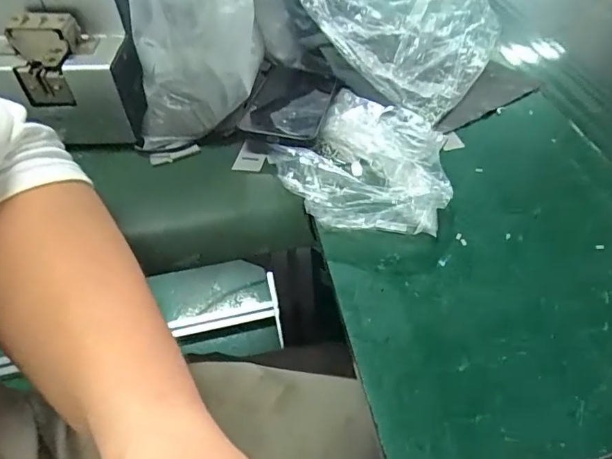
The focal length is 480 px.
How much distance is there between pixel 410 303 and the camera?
0.336 metres

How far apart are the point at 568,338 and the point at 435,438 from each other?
4.60 inches

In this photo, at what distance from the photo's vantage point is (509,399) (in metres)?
0.283

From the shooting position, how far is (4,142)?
11.62 inches

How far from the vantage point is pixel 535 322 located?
1.042ft

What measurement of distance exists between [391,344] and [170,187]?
23.9cm

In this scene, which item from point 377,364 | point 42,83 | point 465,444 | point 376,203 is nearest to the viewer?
point 465,444

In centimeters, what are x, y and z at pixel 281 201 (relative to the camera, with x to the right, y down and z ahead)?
(-2.0, -2.3, 39.9)

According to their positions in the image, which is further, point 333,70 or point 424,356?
point 333,70

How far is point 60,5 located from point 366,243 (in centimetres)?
33.0

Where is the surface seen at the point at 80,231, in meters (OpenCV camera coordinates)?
(-0.131, 0.001, 0.293)

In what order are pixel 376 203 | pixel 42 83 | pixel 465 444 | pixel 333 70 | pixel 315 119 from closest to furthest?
pixel 465 444
pixel 376 203
pixel 42 83
pixel 333 70
pixel 315 119

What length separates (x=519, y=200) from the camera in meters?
0.400

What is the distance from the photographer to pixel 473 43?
0.570 metres

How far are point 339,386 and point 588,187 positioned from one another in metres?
0.294

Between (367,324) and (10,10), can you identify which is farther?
(10,10)

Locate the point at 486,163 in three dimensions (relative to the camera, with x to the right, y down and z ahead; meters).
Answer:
(0.169, -0.062, 0.438)

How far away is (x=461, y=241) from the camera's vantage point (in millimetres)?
372

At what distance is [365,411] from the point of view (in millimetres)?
462

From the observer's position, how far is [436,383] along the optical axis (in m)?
0.295

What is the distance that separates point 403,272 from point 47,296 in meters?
0.227

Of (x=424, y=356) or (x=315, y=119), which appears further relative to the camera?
(x=315, y=119)

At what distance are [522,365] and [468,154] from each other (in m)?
0.216
